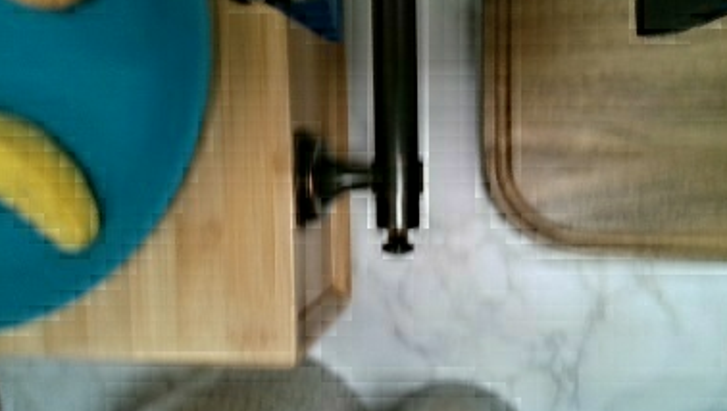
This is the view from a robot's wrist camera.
Depth estimate for the tray located at [626, 112], please. Use mm. A rough figure will do. Answer in JSON.
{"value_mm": 331}
How far away from the viewer does the handle located at [397, 102] sit? Use mm. A rough figure will do. Answer in JSON.
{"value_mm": 280}
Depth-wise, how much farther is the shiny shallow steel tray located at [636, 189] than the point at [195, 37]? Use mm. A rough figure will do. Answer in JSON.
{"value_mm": null}
